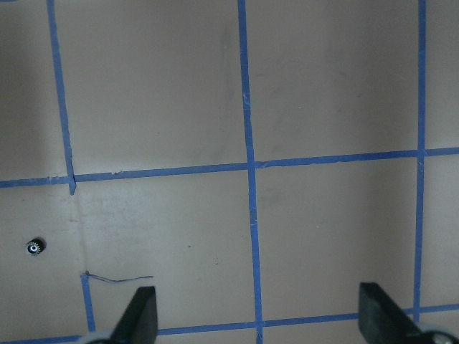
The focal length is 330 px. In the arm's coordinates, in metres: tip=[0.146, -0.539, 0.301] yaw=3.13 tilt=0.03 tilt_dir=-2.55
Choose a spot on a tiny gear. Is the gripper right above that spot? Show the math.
Tiny gear: at (36, 246)
Going straight down, the gripper lands at: (234, 193)
Error right in the picture ≈ -0.279 m
Error up in the picture ≈ -0.067 m
Picture right, in the arm's axes = (cos(yaw), sin(yaw)) = (cos(3.13), sin(3.13)) = (-1.000, 0.012)
Picture up, in the arm's axes = (-sin(yaw), cos(yaw)) = (-0.012, -1.000)
Move = error right × picture right + error up × picture up = -0.279 × (-1.000, 0.012) + (-0.067) × (-0.012, -1.000) = (0.280, 0.064) m
New position = tip + move = (0.146, -0.539) + (0.280, 0.064) = (0.426, -0.475) m
Length of the move = √(0.280² + 0.064²) = 0.287 m
Lined up (within 0.02 m)? 0.287 ≥ 0.02, so no
